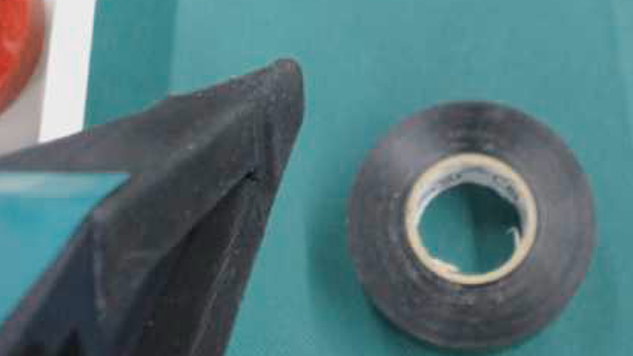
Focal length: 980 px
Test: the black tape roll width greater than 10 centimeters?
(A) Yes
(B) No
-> B
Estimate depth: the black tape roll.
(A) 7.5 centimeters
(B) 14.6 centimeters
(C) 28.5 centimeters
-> C
